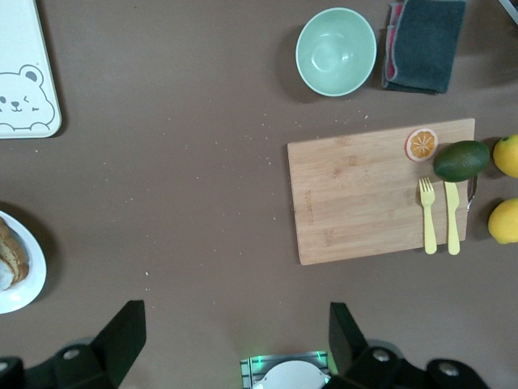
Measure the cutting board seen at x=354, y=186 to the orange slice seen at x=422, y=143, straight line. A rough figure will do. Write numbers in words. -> fourteen centimetres
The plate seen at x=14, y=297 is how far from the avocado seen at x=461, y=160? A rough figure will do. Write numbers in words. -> eighty-three centimetres
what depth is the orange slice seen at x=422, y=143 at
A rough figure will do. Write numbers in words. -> fifty-four centimetres
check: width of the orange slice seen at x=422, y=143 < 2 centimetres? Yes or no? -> no
